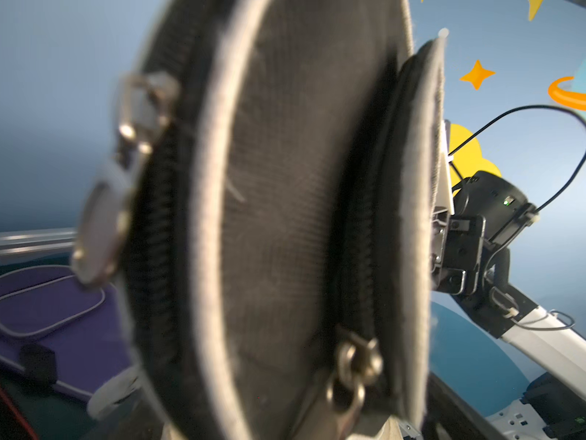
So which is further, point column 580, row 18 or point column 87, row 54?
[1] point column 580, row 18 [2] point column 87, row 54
1
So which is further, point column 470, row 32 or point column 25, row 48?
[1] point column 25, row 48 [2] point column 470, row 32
2
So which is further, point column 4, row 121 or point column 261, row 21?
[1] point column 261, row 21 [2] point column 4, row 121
2
